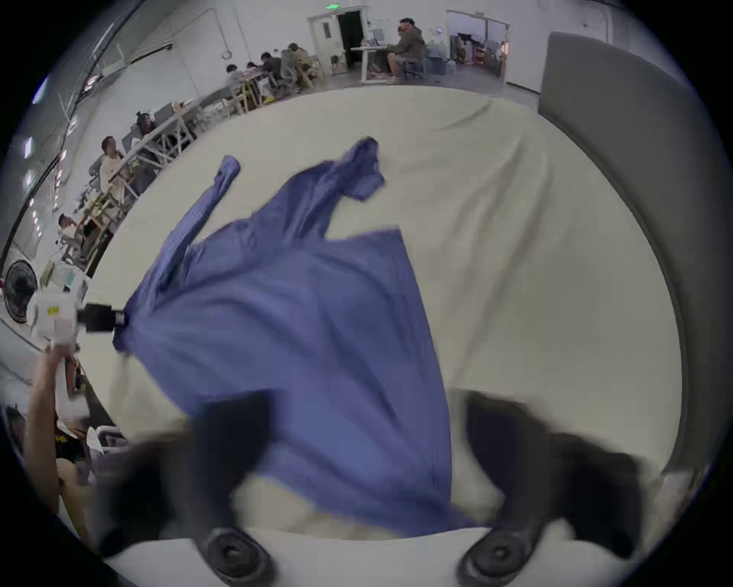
Question: How far away does the surface at 310,133 sit from the point where this was shot (cm)? Number only.
Answer: 46.3

Question: Depth estimate for the surface at 208,167, please. Measure in cm. Number only.
Answer: 49.7

Question: Need depth of the surface at 176,250 from the camera. Measure in cm. Number only.
Answer: 29.7

Question: Tell me how far into the scene the surface at 493,162 sits, measured from the camera. Measure in cm. Number only.
Answer: 32.6

Question: Measure the surface at 493,162 to the surface at 176,250, straight line. Measure in cm. Number only.
Answer: 62.6

